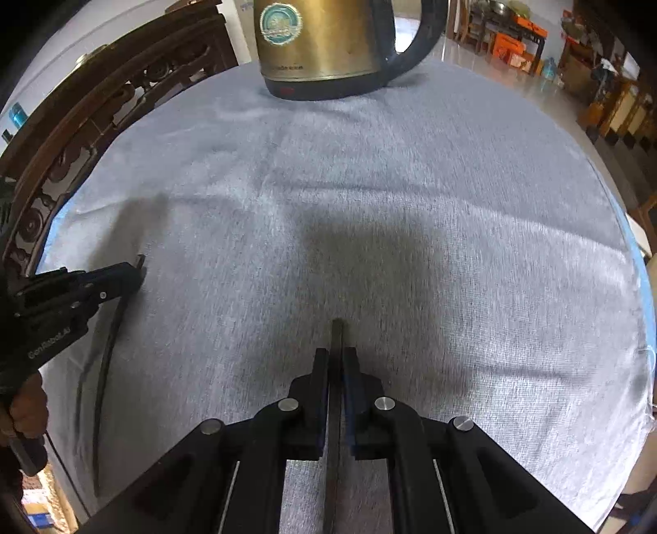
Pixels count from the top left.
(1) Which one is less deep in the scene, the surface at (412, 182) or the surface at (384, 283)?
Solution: surface at (384, 283)
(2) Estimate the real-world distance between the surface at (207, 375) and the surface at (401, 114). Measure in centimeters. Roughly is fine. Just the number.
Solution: 26
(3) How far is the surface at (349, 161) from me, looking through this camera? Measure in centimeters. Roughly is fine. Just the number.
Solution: 17
